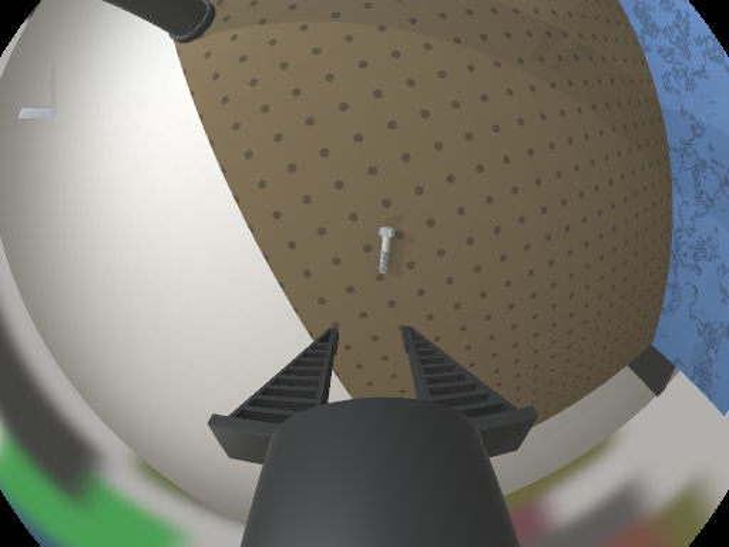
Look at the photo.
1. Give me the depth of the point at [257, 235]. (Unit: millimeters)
Depth: 383 mm.
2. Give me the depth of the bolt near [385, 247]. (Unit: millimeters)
Depth: 379 mm.
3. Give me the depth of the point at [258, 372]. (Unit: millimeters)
Depth: 1446 mm.
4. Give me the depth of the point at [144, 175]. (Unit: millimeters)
Depth: 991 mm.
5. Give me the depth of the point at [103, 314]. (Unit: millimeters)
Depth: 1305 mm.
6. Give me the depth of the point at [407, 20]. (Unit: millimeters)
Depth: 261 mm.
